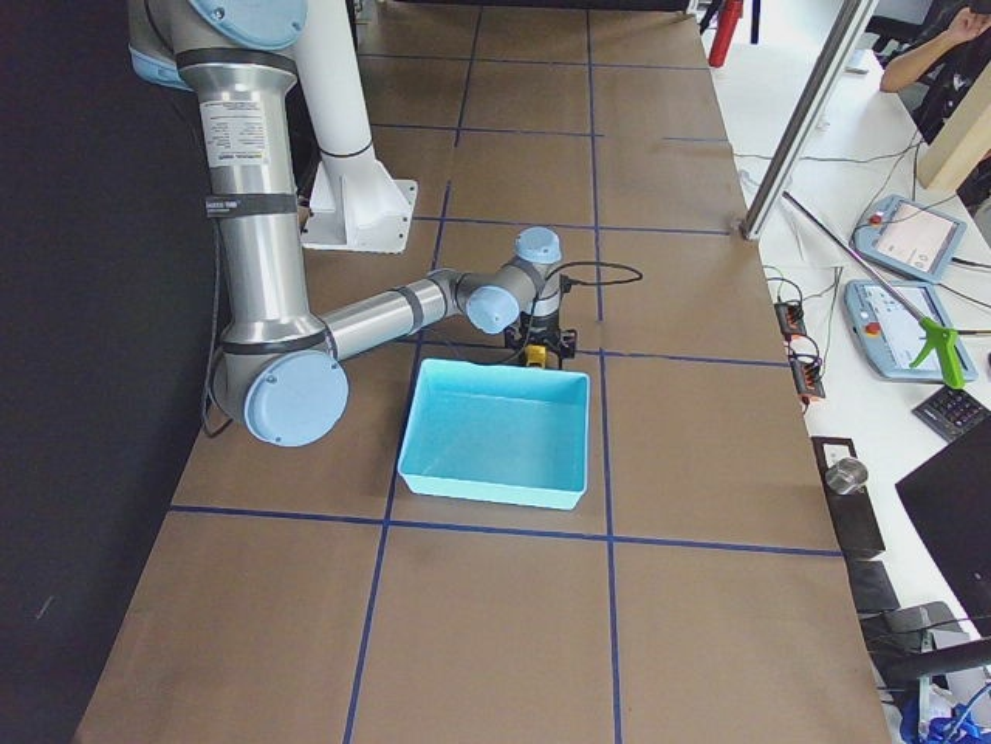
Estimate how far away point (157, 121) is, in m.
1.038
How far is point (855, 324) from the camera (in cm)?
139.5
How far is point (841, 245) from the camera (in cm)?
154.0
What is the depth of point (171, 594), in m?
0.955
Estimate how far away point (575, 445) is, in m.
1.107
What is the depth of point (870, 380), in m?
1.320
